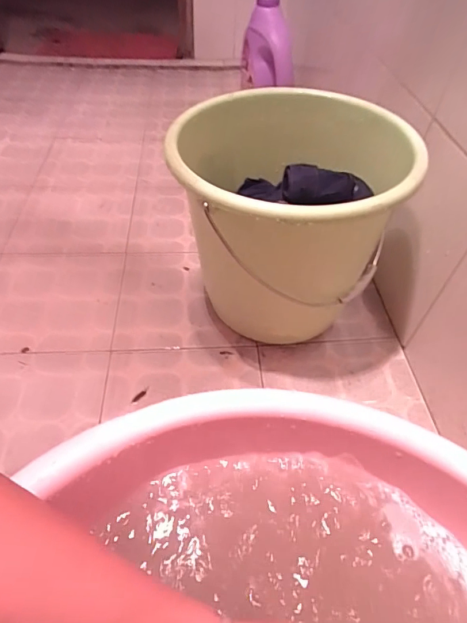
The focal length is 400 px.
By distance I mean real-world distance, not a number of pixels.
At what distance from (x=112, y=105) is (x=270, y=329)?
39.93 inches

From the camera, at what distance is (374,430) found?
35.5 cm

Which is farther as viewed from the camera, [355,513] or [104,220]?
[104,220]

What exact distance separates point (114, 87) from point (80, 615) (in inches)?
56.52

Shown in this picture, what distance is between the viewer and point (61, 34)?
2188mm

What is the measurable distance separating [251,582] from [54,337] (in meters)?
0.491

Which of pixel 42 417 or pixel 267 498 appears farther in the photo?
pixel 42 417

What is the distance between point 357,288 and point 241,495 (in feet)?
1.179

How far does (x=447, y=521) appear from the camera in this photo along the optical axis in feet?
1.189

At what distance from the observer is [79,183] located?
3.206ft

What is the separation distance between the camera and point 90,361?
636mm

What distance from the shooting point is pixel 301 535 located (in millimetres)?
363

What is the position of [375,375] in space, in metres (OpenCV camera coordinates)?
(0.226, 0.102, 0.628)

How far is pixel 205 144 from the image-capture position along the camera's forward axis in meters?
0.737

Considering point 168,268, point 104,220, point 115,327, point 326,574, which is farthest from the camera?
point 104,220

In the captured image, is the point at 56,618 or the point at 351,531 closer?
the point at 56,618

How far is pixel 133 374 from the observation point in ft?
2.038

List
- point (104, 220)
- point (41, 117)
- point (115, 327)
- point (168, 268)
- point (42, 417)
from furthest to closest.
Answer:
point (41, 117) → point (104, 220) → point (168, 268) → point (115, 327) → point (42, 417)

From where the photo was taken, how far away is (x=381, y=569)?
0.348 m

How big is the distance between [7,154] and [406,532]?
1.164 meters

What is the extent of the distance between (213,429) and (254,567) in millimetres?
122

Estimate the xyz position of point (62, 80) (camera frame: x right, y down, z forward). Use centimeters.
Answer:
(-54.4, -73.4, 125.6)

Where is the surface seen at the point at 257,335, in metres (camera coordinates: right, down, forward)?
(0.040, 0.039, 0.651)
